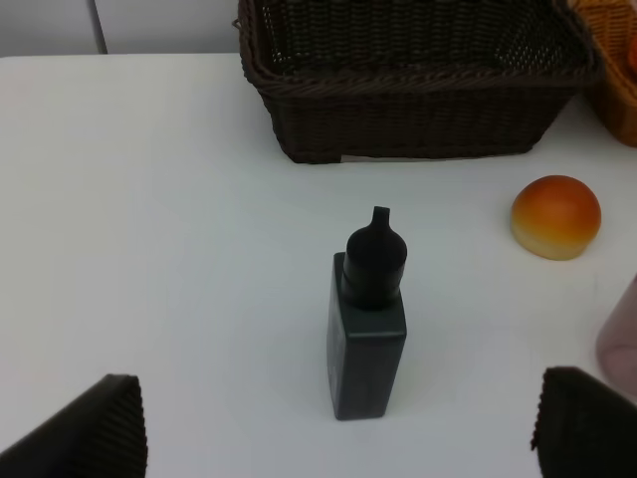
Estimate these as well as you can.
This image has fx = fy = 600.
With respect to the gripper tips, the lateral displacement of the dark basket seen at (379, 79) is four centimetres right.
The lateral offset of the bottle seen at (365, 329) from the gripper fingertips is two centimetres right.
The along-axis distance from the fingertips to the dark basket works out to thirty-six centimetres.
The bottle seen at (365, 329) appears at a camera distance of twenty-nine centimetres.
